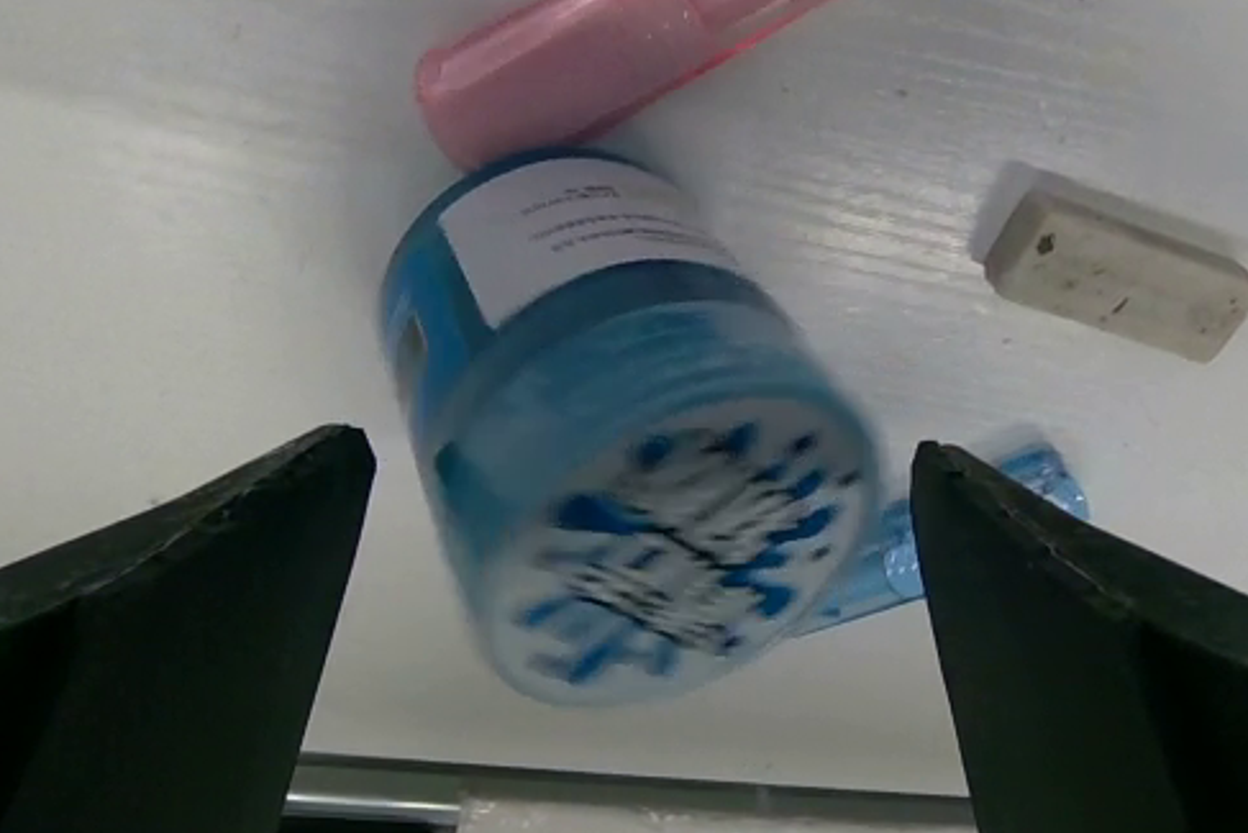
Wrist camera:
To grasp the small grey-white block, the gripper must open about 22 millimetres.
